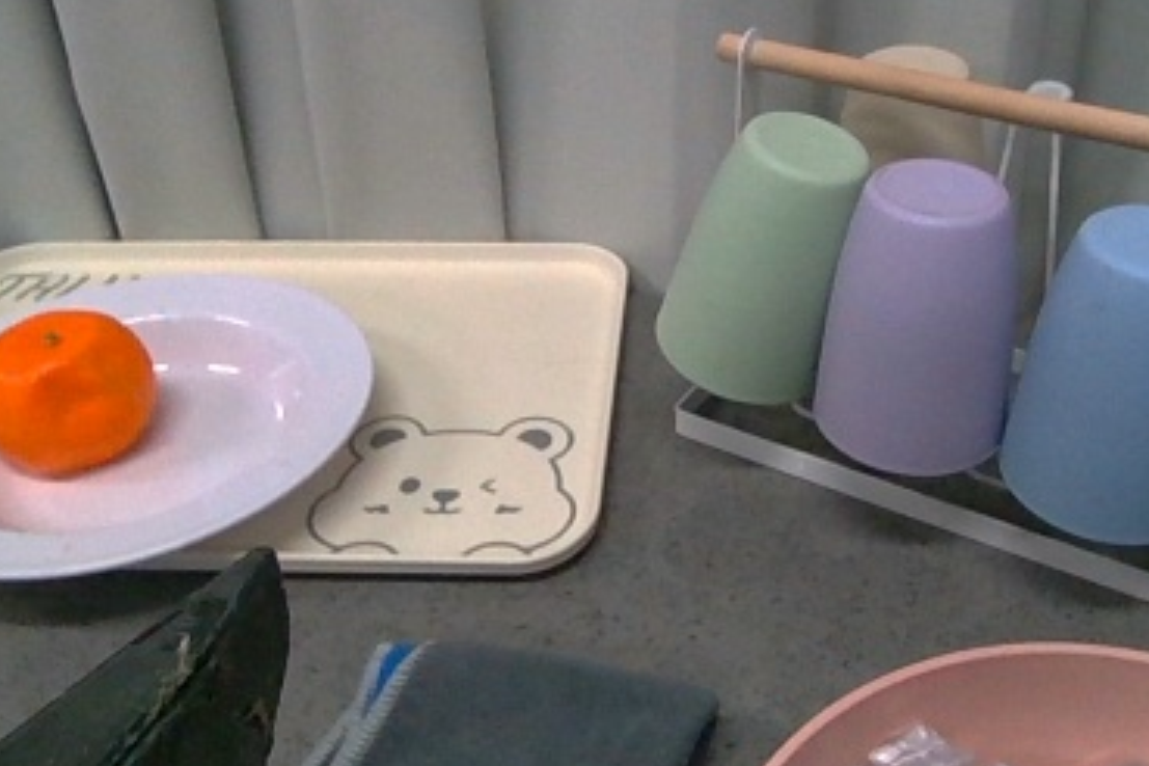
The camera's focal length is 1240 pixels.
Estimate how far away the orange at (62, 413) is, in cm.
56.4
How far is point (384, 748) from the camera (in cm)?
41.5
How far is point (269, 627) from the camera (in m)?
0.096
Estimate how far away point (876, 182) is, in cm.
46.5
